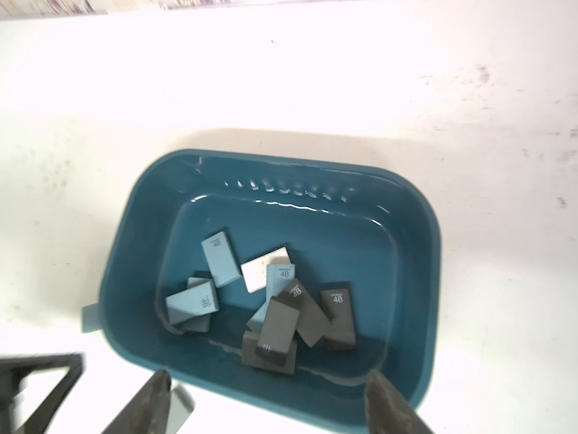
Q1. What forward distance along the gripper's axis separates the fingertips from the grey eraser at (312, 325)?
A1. Approximately 0.111 m.

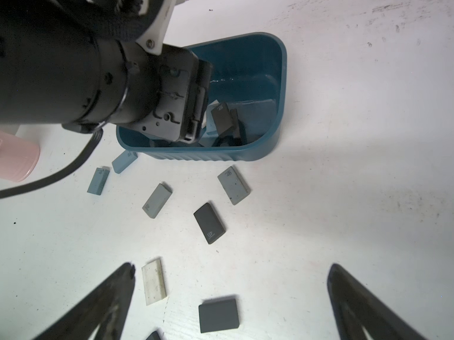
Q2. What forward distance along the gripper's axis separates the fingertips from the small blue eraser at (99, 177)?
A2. Approximately 0.245 m.

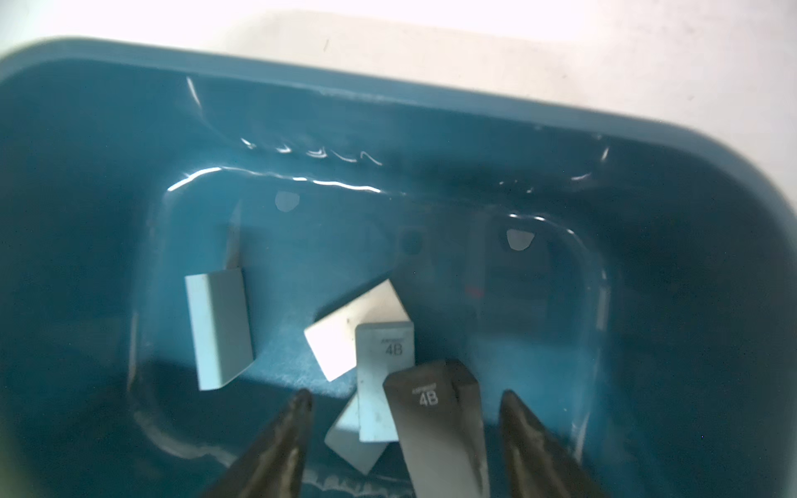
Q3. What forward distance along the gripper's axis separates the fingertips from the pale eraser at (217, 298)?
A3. Approximately 0.035 m.

